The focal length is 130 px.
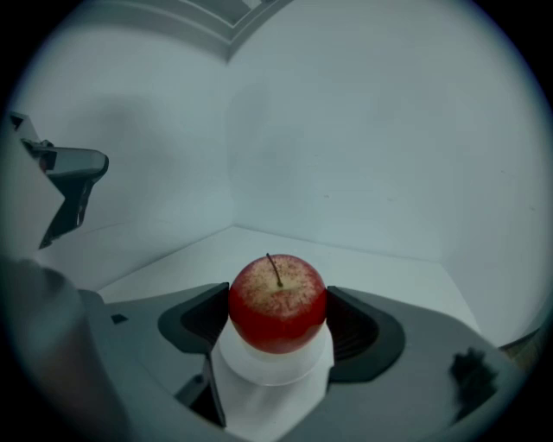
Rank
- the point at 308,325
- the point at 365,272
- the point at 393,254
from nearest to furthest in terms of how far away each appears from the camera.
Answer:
the point at 308,325 → the point at 365,272 → the point at 393,254

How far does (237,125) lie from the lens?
1.440 feet

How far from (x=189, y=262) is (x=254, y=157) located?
403 mm

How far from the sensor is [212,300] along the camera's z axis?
6.2 cm

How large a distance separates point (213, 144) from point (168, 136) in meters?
0.185

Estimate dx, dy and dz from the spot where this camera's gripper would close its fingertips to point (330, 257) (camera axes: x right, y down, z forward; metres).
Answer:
(0.143, 0.043, 0.207)

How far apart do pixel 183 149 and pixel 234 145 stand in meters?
0.196

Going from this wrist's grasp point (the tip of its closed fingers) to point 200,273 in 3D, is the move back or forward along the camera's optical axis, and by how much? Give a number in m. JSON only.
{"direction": "forward", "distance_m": 0.178}

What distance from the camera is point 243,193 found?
51.7 cm

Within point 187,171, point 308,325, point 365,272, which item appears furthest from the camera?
point 187,171

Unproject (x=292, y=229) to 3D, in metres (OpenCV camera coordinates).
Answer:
(0.052, 0.031, 0.439)

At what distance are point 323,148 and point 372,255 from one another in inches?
12.49

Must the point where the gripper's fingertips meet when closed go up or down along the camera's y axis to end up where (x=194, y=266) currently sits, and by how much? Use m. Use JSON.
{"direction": "down", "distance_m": 0.073}

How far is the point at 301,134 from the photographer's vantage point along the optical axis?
333mm

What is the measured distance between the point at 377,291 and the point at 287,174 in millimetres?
378

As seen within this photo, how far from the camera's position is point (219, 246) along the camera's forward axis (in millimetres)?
409

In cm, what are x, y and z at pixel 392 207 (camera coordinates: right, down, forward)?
(28.9, -3.2, 26.4)

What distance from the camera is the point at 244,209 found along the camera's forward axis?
53.6 cm

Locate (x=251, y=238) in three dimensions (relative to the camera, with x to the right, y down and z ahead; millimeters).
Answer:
(-89, 65, 452)

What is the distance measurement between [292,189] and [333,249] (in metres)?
0.217

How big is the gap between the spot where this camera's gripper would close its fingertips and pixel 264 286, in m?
0.037

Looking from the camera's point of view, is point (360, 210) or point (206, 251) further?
point (206, 251)

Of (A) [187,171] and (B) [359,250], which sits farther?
(A) [187,171]

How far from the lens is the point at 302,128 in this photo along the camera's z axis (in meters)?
0.327

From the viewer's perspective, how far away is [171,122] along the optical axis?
0.302m

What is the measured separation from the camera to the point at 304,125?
322mm

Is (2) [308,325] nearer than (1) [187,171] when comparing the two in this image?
Yes
